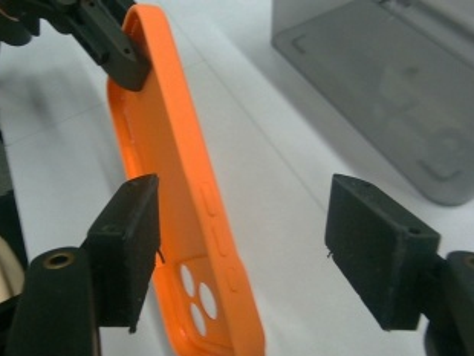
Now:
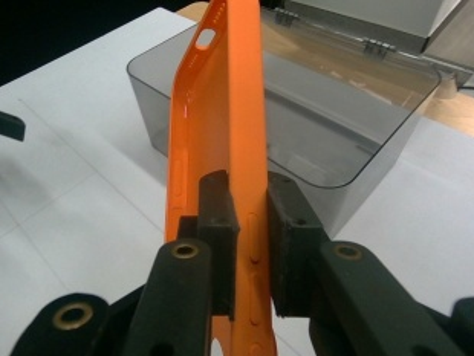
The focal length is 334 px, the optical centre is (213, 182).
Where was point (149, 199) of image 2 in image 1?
[256, 100]
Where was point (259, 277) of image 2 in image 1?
moved
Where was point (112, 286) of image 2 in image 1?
hidden
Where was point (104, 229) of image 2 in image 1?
[203, 120]
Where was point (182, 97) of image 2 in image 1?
out of view
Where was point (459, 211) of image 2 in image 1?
out of view
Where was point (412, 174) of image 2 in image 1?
out of view
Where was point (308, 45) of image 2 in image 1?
out of view
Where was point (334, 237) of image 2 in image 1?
out of view
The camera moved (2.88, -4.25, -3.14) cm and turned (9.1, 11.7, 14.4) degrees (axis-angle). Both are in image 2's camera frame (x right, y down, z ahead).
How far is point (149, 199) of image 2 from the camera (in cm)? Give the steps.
In image 1: (256, 100)
Lens distortion: small
Without the rotation = (256, 100) rotated by (-9.1, -11.7, -14.4) degrees = (173, 155)
Parallax in y = 155 - 199 = -44 px
Pixels from centre = 155 - 182 = -27 px
Depth = (focal length * move down - pixels from centre * move ahead) / parallax = (334 * (-4.25) - (-27) * (-3.14)) / (-44) = (-1419.5 - 84.78) / (-44) = -1504.28 / (-44) = 34.2 cm
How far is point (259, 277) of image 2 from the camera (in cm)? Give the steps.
In image 1: it moved, so can't triangulate
Depth by eye: about 8.5 cm
